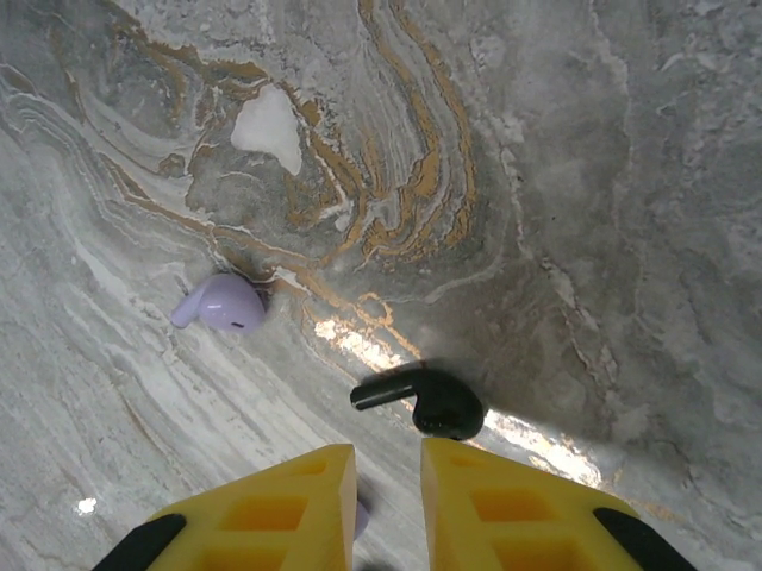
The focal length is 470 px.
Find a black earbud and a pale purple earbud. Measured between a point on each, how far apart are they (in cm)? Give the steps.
Black earbud: pixel (428, 402), depth ~ 10.6 cm
Pale purple earbud: pixel (220, 302), depth ~ 11.7 cm
Difference in the image plane ~ 5.6 cm
Depth difference = 11.7 - 10.6 = 1.1 cm
Total distance = sqrt(difference in the image plane**2 + depth difference**2) = sqrt(5.6**2 + 1.1**2) = 5.7 cm
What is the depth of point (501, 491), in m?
0.07
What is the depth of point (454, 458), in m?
0.08
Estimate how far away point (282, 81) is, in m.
0.11
